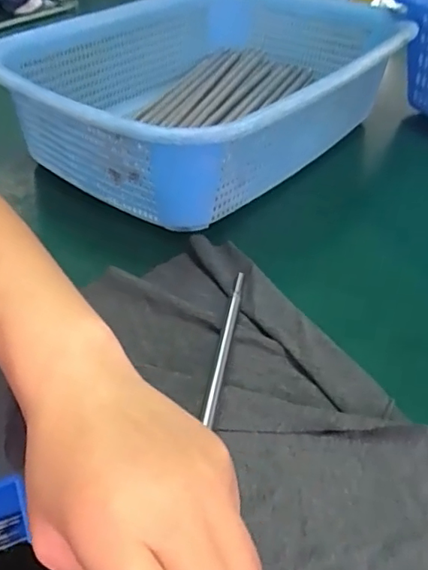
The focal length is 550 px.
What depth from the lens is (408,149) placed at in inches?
21.82

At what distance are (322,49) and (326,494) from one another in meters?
0.450

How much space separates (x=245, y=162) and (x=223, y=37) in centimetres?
27.2

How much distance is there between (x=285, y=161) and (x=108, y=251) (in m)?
0.154

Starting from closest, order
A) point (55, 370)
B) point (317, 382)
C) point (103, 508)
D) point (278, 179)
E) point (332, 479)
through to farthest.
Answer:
1. point (103, 508)
2. point (55, 370)
3. point (332, 479)
4. point (317, 382)
5. point (278, 179)

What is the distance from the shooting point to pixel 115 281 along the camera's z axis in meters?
0.337

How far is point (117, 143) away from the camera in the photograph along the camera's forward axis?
0.347 meters

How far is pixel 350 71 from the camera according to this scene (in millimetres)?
405

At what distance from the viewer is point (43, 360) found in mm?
218

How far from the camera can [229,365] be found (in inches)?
11.81

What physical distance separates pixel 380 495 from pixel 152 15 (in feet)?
1.560

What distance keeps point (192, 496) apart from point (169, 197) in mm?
237

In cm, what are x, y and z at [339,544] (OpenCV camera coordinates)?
(5.1, 10.6, 22.5)

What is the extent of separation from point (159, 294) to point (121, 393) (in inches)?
4.73

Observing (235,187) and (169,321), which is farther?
(235,187)

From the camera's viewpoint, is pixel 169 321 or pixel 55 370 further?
pixel 169 321

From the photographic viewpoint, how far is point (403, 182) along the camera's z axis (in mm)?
577

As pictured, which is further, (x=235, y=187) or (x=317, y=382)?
(x=235, y=187)

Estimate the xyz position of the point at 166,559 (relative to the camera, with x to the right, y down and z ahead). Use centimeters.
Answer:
(-1.5, 8.3, 16.4)

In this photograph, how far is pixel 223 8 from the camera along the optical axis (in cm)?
56.9

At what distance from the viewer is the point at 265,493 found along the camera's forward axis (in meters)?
0.241

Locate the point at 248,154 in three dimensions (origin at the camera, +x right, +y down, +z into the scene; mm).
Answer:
(22, -85, 362)

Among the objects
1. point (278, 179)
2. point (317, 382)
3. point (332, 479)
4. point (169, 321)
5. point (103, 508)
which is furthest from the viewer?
point (278, 179)
